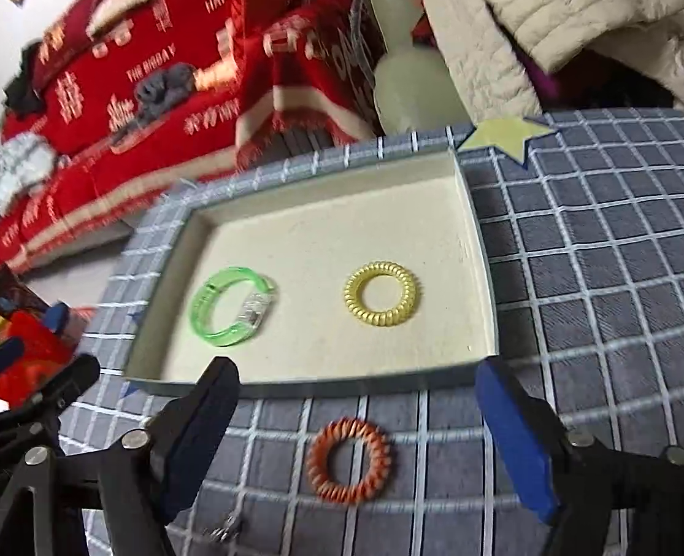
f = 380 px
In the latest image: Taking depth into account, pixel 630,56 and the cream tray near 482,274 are 0.553 m apart.
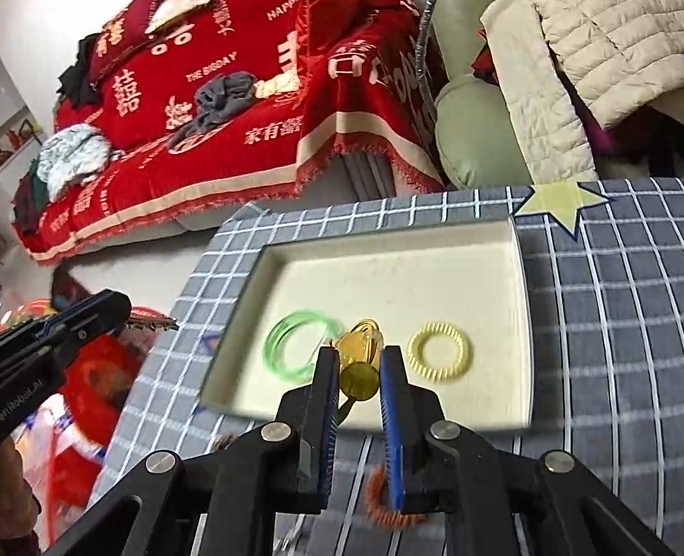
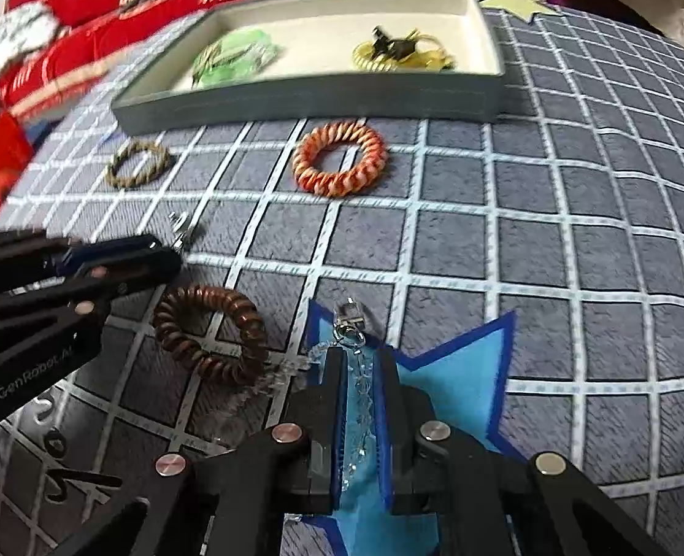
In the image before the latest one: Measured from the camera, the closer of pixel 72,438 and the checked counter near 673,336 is the checked counter near 673,336.
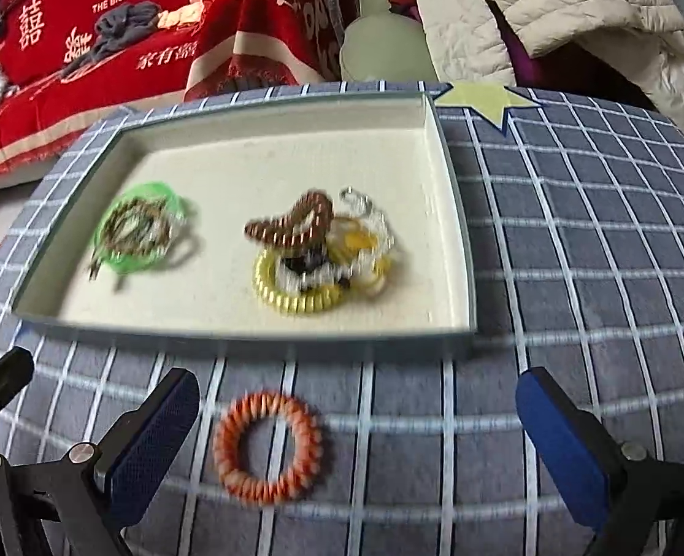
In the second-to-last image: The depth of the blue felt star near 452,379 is 0.135 m.
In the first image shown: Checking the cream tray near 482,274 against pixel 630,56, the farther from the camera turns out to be pixel 630,56.
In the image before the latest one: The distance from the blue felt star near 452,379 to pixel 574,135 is 0.177 m.
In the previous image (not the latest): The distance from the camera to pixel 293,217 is 0.188 m.
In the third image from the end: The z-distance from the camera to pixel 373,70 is 0.795 m.
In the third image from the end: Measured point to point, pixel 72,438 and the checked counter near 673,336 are 0.711 m apart.
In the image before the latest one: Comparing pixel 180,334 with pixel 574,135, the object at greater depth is pixel 574,135.
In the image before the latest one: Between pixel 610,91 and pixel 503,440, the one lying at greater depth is pixel 610,91.
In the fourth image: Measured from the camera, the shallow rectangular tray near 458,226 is 0.190 m away.
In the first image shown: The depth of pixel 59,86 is 1.437 m.
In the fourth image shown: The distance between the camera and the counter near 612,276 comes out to 0.192 m.
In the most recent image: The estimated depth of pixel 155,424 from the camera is 0.082 m.
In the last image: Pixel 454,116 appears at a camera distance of 0.304 m.
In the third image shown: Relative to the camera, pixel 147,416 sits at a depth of 0.142 m.
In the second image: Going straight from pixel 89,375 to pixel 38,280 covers 2.368 m.
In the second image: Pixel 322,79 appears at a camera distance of 0.837 m.
